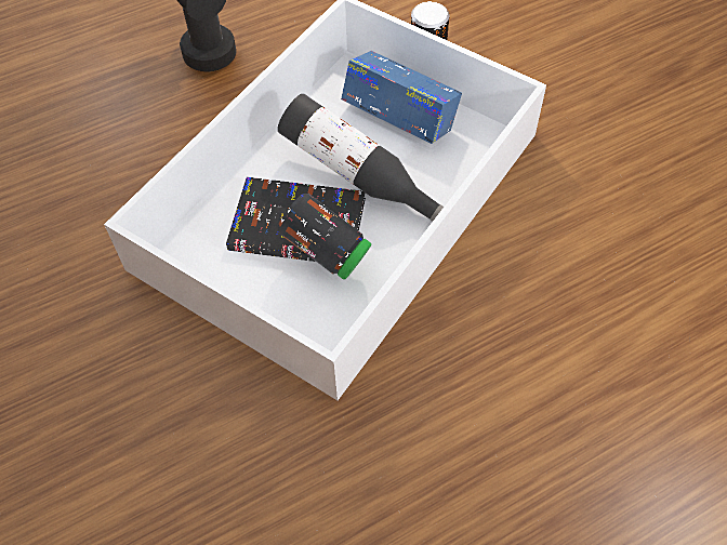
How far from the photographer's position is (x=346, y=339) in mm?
1118

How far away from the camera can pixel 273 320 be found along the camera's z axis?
1135mm

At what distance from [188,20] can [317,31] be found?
230 mm

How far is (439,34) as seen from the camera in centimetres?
146.3

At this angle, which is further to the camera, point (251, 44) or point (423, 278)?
point (251, 44)

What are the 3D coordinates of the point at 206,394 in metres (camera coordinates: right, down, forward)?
(-0.222, 0.172, 1.209)

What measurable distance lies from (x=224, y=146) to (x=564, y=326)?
60.8cm

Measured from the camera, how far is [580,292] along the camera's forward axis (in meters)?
1.291

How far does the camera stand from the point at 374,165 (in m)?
1.324

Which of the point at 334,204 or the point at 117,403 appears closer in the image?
the point at 117,403

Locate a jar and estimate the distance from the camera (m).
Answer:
(324, 236), 1.235 m

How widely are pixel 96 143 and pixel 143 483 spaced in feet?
2.044

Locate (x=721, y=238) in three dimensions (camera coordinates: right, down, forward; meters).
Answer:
(0.574, -0.055, 1.342)

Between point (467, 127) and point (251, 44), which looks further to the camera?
point (251, 44)

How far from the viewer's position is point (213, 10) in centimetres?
146.4

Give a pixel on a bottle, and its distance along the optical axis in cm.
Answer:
(352,155), 132.9 cm

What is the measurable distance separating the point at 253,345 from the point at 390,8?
2.547 feet

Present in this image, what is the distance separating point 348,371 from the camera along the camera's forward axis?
1.179 meters

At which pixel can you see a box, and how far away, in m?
(400, 96), 1.410 m

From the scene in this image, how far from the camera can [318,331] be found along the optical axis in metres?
1.258
